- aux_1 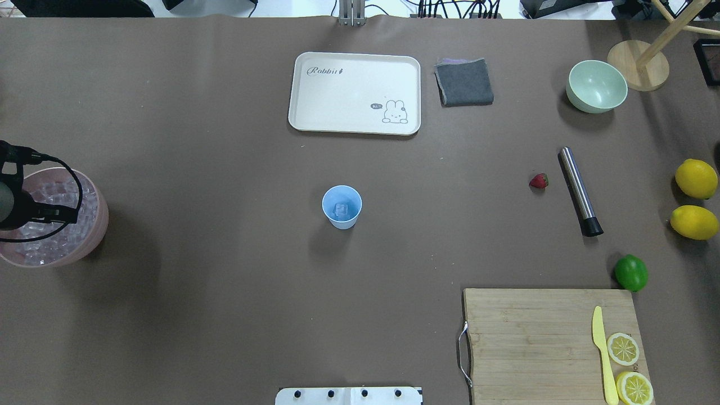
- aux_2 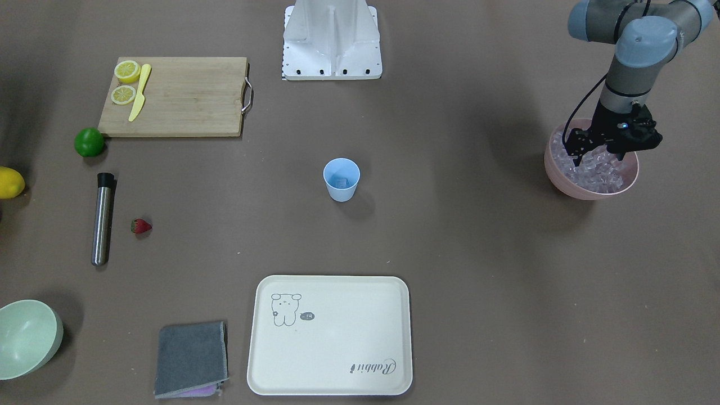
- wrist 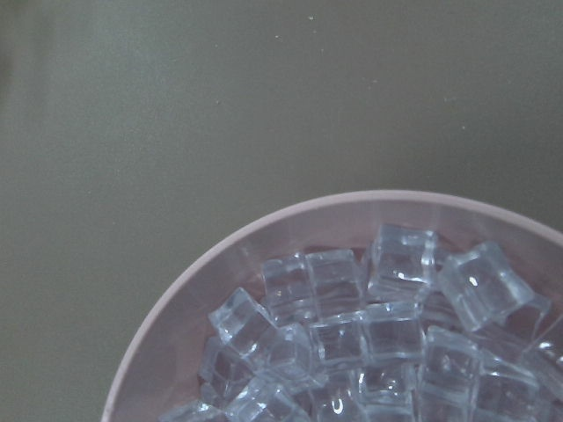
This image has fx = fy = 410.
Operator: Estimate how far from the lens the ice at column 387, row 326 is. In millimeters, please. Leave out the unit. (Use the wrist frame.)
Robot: 166
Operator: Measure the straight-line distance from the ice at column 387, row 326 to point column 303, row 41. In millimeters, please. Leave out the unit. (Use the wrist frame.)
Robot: 190
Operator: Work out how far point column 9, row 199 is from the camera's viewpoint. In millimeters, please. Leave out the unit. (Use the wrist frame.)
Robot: 303
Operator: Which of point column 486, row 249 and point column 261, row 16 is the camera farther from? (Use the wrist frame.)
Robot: point column 261, row 16
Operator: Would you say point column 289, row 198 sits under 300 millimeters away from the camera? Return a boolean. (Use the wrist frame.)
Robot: True
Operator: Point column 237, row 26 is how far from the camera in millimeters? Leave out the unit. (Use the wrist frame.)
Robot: 282
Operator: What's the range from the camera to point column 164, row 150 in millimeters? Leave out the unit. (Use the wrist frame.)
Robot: 277
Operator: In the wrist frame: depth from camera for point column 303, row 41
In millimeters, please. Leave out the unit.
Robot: 267
